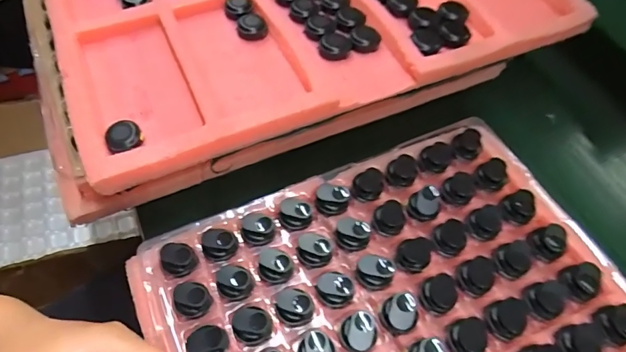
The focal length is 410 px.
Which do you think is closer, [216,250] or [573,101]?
[216,250]

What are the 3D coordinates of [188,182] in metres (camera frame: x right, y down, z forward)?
(-0.125, 0.006, 0.402)

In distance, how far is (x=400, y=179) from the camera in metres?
0.40

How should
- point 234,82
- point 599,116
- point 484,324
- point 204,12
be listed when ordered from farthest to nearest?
1. point 599,116
2. point 204,12
3. point 234,82
4. point 484,324

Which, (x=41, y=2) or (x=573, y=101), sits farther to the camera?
(x=573, y=101)

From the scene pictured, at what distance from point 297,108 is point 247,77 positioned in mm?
66

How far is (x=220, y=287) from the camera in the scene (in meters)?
0.33

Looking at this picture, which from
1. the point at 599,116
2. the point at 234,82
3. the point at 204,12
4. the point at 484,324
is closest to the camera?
the point at 484,324

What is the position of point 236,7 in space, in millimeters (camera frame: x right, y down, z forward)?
(-78, -167, 418)

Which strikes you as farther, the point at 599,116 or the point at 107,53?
the point at 599,116

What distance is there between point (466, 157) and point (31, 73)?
0.88 metres

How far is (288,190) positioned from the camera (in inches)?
15.03

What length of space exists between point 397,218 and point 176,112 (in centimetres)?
21.4

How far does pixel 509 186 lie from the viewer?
40.0cm

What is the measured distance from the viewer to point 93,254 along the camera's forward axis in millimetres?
623

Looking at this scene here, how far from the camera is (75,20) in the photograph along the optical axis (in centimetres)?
39.7

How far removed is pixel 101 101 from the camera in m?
0.36

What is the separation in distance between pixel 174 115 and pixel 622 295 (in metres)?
0.40

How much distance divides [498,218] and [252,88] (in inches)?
9.56

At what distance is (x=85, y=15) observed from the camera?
40.6 centimetres

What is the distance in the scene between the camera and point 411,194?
392 millimetres

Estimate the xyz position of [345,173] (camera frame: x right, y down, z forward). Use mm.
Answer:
(30, -2, 405)

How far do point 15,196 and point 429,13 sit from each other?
0.86 metres
